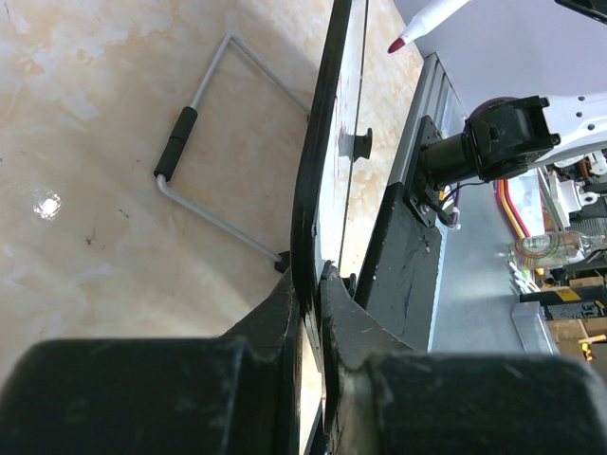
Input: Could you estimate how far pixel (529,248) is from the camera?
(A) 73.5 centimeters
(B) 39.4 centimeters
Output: A
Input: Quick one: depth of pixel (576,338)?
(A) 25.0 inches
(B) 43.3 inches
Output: A
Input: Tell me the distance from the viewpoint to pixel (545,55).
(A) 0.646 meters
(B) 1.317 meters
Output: A
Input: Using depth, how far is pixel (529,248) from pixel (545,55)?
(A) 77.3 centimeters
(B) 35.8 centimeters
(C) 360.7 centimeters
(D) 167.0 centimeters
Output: B
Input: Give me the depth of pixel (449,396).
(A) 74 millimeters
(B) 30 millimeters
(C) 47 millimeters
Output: B
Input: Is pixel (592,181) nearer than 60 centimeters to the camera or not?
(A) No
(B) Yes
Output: A
